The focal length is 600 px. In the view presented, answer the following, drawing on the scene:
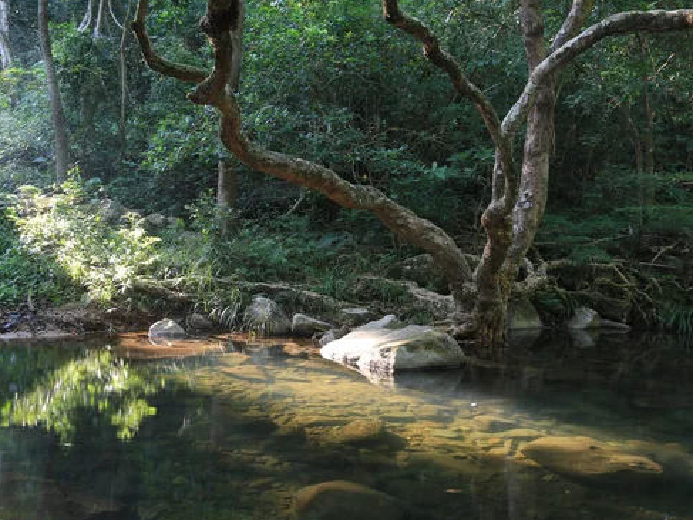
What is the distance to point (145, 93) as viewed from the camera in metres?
14.2

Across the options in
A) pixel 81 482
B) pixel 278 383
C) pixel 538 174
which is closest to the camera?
pixel 81 482

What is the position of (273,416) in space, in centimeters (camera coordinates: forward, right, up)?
(442, -54, -116)

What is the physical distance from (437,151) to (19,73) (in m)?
9.58

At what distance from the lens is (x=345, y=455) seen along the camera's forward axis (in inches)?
144

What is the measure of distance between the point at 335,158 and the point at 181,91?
431 centimetres

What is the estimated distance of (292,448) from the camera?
3.74 metres

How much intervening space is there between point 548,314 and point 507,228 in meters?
4.05

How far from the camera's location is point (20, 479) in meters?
3.09

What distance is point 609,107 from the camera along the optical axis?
32.6 ft

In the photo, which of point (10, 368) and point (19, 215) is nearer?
point (10, 368)

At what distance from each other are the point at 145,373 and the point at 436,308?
4.34 meters

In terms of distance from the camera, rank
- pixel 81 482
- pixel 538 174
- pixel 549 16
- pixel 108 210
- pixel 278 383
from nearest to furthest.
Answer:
pixel 81 482
pixel 278 383
pixel 538 174
pixel 549 16
pixel 108 210

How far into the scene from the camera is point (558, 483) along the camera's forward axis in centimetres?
331

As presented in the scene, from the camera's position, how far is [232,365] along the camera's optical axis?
20.5ft

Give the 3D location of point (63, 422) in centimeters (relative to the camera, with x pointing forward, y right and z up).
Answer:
(415, -201, -115)

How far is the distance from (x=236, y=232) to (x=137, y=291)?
8.04ft

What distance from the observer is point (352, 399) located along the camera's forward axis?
16.4 ft

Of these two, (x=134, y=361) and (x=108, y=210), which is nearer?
(x=134, y=361)

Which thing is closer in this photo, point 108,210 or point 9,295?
point 9,295

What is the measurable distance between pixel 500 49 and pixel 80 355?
7.81 m

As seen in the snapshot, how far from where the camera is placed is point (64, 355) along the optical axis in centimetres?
653

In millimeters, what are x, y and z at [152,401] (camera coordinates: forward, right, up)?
(4781, -1569, -1142)
